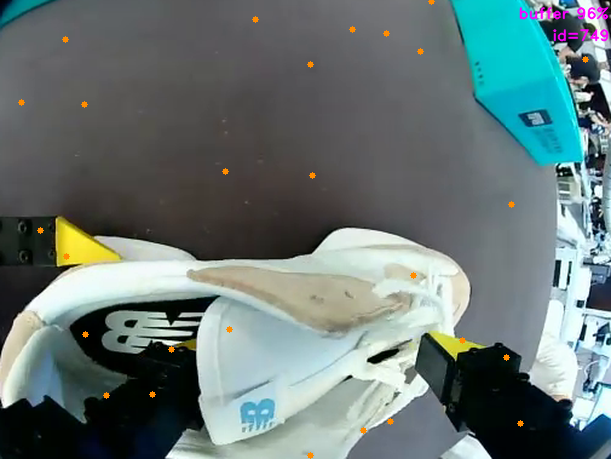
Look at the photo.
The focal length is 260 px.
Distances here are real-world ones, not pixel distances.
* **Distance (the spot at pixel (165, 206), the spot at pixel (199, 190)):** 2.4 centimeters
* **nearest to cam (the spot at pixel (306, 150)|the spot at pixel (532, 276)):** The spot at pixel (306, 150)
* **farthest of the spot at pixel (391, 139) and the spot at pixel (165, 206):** The spot at pixel (391, 139)
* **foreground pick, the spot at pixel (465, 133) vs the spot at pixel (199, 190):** The spot at pixel (199, 190)
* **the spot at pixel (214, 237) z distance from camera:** 15.5 centimeters
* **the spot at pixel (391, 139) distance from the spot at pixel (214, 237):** 16.8 centimeters
